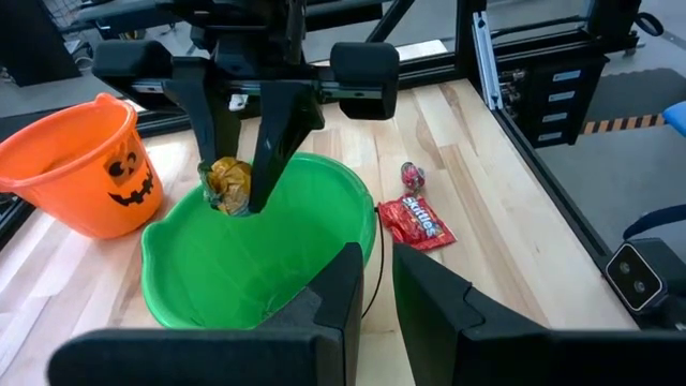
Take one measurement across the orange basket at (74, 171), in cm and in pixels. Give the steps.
True size ≈ 17.7 cm
Opposite edges: (52, 113), (102, 238)
Apparent size = sqrt((102 - 52)^2 + (238 - 113)^2) = 135 px
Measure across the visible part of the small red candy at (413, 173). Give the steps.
True size ≈ 3.7 cm
Opposite edges: (413, 163), (413, 192)
Apparent size = 192 - 163 = 29 px
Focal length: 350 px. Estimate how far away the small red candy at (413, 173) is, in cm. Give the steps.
Distance = focal length * true size / apparent size = 350 * 3.7 / 29 = 44.7 cm
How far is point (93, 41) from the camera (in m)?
3.696
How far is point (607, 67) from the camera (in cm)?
200.0
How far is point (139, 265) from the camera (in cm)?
42.0
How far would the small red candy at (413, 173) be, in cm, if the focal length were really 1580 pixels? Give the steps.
Distance = focal length * true size / apparent size = 1580 * 3.7 / 29 = 201.6 cm
